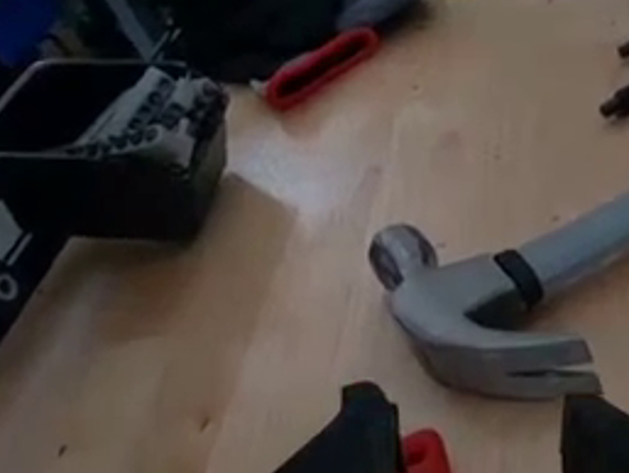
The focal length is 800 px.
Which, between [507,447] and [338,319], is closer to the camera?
[507,447]

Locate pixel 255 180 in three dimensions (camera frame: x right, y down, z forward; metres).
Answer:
(-0.032, -0.031, 0.454)

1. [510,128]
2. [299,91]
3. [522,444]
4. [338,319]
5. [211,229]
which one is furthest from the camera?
[299,91]

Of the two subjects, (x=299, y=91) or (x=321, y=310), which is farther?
(x=299, y=91)

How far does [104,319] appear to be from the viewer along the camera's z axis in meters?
0.409

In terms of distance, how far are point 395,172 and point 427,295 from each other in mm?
129

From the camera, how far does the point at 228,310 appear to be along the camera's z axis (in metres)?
0.367

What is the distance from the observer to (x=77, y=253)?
1.577ft

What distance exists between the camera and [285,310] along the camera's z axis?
0.347m

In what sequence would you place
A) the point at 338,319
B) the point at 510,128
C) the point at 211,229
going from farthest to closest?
the point at 211,229 > the point at 510,128 > the point at 338,319

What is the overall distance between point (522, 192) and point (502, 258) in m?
0.069

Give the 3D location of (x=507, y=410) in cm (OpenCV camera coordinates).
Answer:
(6.3, 5.6, 24.9)

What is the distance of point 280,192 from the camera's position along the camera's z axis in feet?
1.414

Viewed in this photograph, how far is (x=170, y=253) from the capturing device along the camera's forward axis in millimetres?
431

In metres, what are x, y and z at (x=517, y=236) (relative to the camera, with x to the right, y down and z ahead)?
(0.082, 0.000, 0.314)

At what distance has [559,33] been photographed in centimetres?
43.1

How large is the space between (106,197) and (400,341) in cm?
18.3

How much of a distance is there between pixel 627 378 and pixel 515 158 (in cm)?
14.5

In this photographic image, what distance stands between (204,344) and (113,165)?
0.327 feet

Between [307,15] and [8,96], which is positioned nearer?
[8,96]

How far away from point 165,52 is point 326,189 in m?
0.286

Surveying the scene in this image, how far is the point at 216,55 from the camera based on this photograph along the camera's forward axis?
61.0 centimetres

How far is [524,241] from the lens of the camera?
31.0cm
